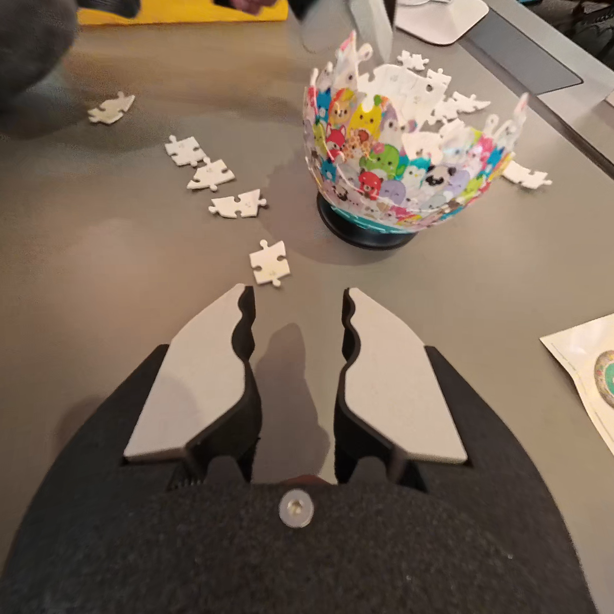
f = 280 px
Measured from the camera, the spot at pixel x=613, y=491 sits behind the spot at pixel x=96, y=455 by 11 centimeters.
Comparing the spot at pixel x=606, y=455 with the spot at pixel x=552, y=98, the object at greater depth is the spot at pixel x=552, y=98.
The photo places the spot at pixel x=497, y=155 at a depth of 14 centimeters.
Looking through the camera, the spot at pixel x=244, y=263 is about 21 centimeters away.
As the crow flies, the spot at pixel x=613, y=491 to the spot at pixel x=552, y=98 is 42 centimeters.
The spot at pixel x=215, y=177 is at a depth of 24 centimeters.
